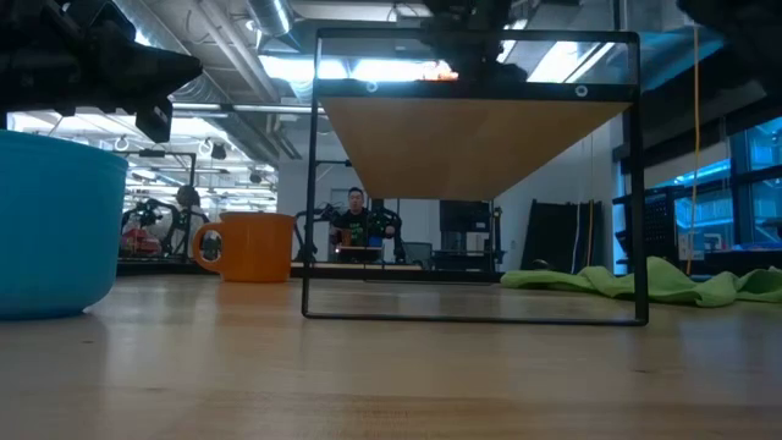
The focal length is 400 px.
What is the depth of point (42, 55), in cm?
36.1
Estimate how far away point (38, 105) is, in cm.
38.4
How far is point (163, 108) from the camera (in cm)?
47.7
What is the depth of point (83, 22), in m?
0.378
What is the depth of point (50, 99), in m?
0.377
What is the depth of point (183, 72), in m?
0.385
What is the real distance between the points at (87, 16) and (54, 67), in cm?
6.2
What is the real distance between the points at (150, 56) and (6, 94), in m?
0.135
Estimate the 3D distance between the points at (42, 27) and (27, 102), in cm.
12.1
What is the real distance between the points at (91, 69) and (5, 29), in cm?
10.4
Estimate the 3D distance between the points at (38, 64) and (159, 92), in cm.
9.7
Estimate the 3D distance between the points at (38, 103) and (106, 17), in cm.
10.6
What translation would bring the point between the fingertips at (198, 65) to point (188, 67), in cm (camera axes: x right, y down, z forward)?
-0.5, 0.6, -0.9
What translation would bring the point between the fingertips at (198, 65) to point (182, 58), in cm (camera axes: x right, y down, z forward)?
-1.1, -0.4, -0.8
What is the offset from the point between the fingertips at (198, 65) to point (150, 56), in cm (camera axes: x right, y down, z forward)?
-3.8, -0.2, -1.5
